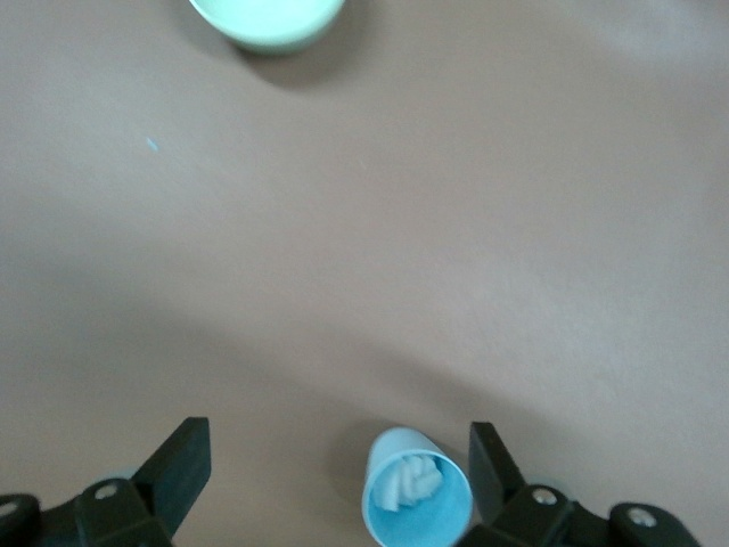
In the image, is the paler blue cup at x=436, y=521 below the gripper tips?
yes
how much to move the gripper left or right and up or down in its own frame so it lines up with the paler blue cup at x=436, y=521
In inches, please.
2.4 in right, then 5.2 in down
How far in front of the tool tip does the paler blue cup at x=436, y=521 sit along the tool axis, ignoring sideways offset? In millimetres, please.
152 mm
